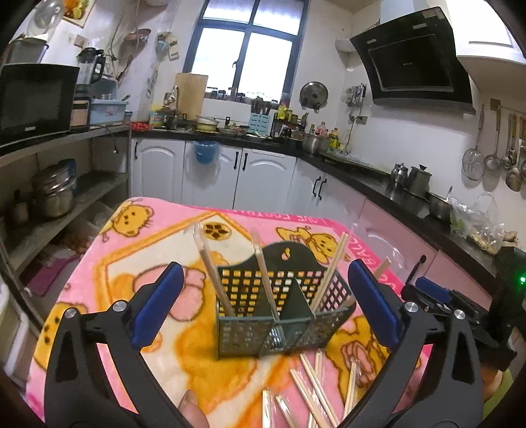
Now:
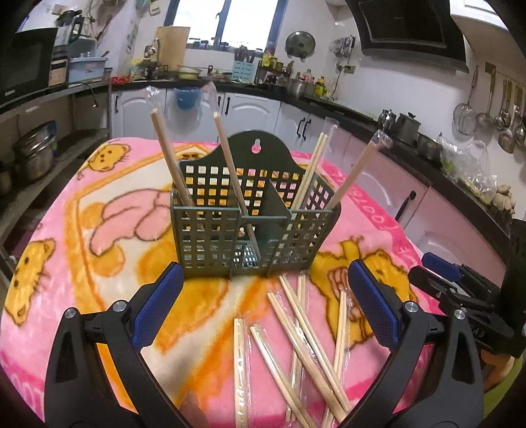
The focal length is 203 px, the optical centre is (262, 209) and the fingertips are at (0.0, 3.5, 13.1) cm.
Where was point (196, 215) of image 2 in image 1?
[237, 321]
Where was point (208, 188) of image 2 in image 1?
[242, 286]
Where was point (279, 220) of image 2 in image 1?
[304, 321]
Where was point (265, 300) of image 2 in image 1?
[288, 375]
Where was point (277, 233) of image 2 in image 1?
[302, 328]
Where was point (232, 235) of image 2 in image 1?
[265, 332]
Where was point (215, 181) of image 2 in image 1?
[248, 281]
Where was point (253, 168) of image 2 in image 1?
[281, 271]
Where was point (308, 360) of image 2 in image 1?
[321, 418]
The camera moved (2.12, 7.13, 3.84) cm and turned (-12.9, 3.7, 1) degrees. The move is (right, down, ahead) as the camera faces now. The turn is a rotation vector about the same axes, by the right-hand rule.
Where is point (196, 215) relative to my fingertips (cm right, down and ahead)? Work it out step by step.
Same point in image 1: (237, 321)
Lens distortion: too large to triangulate
Depth by eye ≈ 17.7 cm
Right of the camera ≈ -6.0 cm
Down from the camera ≈ 0.5 cm
Offset = (right, down, depth) - fingertips = (-6.0, 0.5, 17.7) - (0.0, 3.5, 13.1) = (-6.0, -3.0, 4.6) cm
If I closed now, would that point be between the fingertips? no
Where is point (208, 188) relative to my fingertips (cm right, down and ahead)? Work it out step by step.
Same point in image 1: (242, 286)
Lens distortion: too large to triangulate
Depth by eye ≈ 23.9 cm
Right of the camera ≈ -6.5 cm
Down from the camera ≈ -2.6 cm
Offset = (right, down, depth) - fingertips = (-6.5, -2.6, 23.9) - (0.0, 3.5, 13.1) = (-6.5, -6.1, 10.8) cm
If I closed now, would that point be between the fingertips? no
